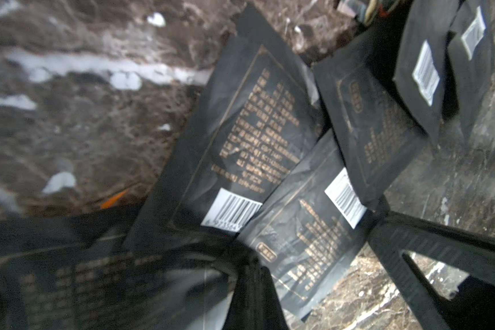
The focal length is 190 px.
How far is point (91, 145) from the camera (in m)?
0.06
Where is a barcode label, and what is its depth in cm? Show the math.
Position in the image: (233, 209)
Edges: (225, 230), (238, 195)
Span in the image = √((238 - 225)² + (230 - 195)²) = 37 px
True span ≈ 1.5 cm
Depth = focal length · true span / span in the image = 190 · 1.5 / 37 = 7.7 cm
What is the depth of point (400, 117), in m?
0.10
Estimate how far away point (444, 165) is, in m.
0.16
